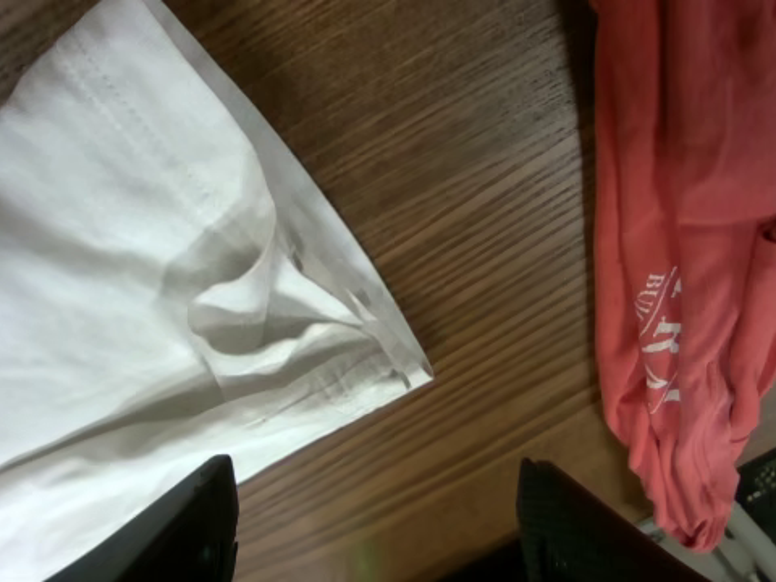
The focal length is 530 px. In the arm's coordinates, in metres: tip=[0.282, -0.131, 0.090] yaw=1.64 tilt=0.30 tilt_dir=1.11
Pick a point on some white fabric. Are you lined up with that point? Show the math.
White fabric: pixel (141, 322)
Spot straight below the gripper: (315, 240)
Gap right in the image ≈ -0.061 m
Gap up in the image ≈ -0.027 m
Image right, in the arm's axes = (cos(yaw), sin(yaw)) = (cos(1.64), sin(1.64)) = (-0.069, 0.998)
Image up, in the arm's axes = (-sin(yaw), cos(yaw)) = (-0.998, -0.069)
Move = gap right · image right + gap up · image up = -0.061 · (-0.069, 0.998) + (-0.027) · (-0.998, -0.069) = (0.031, -0.059) m
Goal = tip + move = (0.282, -0.131) + (0.031, -0.059) = (0.313, -0.190) m
Length of the move = √(0.031² + (-0.059)²) = 0.067 m
Lined up (within 0.02 m)? 0.067 ≥ 0.02, so no
